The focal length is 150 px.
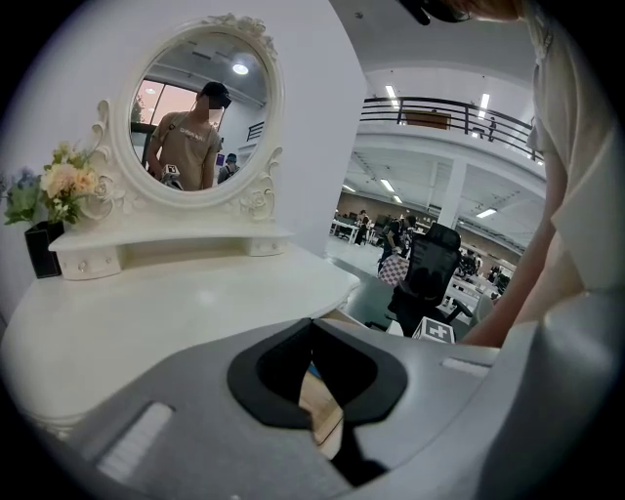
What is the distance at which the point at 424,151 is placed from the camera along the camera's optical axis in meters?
2.025

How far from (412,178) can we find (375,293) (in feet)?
12.091

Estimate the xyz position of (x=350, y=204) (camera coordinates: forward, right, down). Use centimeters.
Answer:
(562.6, 150.2, -165.6)

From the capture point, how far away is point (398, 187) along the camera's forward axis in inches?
179.21

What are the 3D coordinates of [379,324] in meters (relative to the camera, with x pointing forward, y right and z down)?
(1.477, 0.764, 0.896)

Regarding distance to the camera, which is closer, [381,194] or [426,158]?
[426,158]

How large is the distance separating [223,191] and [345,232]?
224.16 inches

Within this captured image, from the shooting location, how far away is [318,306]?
35.8cm

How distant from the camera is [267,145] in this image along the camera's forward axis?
0.494 metres

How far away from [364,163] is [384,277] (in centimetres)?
344.8

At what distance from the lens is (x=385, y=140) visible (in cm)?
247.4

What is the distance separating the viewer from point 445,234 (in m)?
1.108

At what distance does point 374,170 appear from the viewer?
4279mm

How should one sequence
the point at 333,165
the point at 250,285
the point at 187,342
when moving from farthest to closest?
the point at 333,165
the point at 250,285
the point at 187,342

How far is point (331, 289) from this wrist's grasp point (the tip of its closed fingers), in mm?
354

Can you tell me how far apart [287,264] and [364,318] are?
1495 mm

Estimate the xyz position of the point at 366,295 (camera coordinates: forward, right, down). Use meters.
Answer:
(2.140, 0.843, 0.763)

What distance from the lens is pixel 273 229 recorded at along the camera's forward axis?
0.574 metres

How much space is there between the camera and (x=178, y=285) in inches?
10.48

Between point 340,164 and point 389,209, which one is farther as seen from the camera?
point 389,209

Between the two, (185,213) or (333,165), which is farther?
(333,165)

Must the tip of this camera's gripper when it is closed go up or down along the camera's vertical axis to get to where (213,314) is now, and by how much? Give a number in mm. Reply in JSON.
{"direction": "down", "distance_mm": 80}

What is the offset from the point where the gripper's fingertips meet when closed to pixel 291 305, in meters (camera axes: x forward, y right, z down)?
(0.228, -0.058, 0.089)

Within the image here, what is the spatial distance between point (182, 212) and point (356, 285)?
65.5 cm

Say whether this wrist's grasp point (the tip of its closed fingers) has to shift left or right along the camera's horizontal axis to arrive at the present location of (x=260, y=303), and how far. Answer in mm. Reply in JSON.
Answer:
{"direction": "left", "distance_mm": 127}

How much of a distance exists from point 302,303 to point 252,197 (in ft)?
1.420

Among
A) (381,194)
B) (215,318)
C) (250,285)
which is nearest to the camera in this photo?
(215,318)
